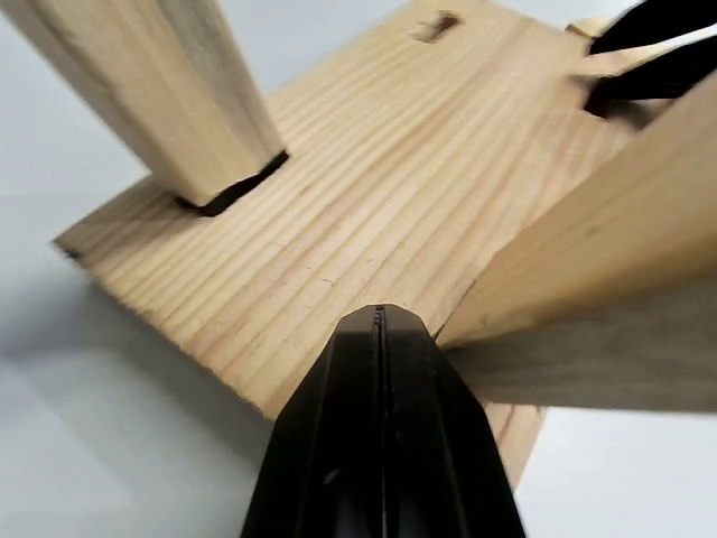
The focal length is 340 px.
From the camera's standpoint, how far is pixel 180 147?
0.357ft

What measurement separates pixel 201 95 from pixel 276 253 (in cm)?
5.3

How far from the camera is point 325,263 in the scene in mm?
112

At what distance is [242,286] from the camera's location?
4.14 inches

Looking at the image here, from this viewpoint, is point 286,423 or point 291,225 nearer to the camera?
point 286,423

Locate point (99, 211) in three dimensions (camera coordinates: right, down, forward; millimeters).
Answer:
(-92, -27, 116)

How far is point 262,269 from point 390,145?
74 millimetres

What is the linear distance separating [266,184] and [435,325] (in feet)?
0.262

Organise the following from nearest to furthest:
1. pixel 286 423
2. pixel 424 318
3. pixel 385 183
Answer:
1. pixel 286 423
2. pixel 424 318
3. pixel 385 183

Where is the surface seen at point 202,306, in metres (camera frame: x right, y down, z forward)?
(-0.050, 0.004, 0.101)

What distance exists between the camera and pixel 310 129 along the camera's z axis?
0.462ft

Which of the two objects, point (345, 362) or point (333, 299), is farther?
point (333, 299)

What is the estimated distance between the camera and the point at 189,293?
0.103m

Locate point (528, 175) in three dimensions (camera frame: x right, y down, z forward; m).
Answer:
(0.063, -0.046, 0.136)

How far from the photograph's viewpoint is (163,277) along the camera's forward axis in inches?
4.13

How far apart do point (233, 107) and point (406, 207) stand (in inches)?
2.69

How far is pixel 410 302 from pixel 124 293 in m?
0.087

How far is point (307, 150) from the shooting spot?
13.5 cm

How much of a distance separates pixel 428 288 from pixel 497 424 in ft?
0.143

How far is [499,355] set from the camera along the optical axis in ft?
0.226

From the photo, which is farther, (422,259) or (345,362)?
(422,259)

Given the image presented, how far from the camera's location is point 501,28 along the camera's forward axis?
0.609ft

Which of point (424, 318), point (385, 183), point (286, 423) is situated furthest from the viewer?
point (385, 183)
